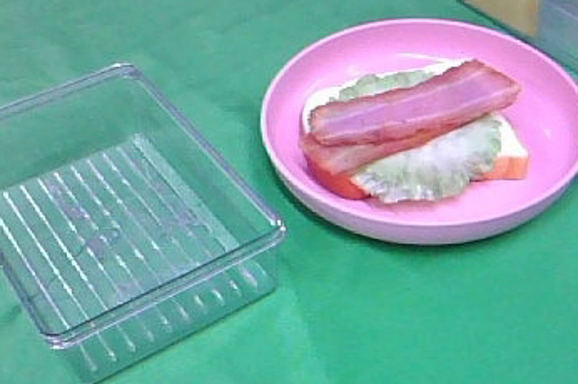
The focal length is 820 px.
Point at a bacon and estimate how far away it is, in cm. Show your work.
Location: (430, 107)
Opposite edges: (317, 139), (512, 80)
Size in the image = √((512 - 317)² + (139 - 80)²) = 204 px
Actual size ≈ 13.4 cm
Distance = focal length · actual size / size in the image = 820 · 13.4 / 204 = 53.9 cm
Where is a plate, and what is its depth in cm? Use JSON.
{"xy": [548, 114], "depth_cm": 55.2}
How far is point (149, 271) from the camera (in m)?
0.480
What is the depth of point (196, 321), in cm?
44.4
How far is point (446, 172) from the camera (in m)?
0.504
